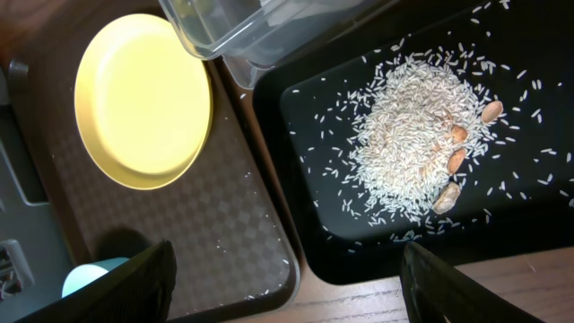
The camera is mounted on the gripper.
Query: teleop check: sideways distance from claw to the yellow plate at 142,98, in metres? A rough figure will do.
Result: left 0.16 metres
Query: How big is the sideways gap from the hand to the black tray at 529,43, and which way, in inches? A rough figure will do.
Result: right 7 inches
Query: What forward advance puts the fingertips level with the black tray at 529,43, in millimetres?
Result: 156 millimetres
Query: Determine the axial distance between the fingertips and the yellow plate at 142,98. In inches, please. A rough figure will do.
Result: 10 inches
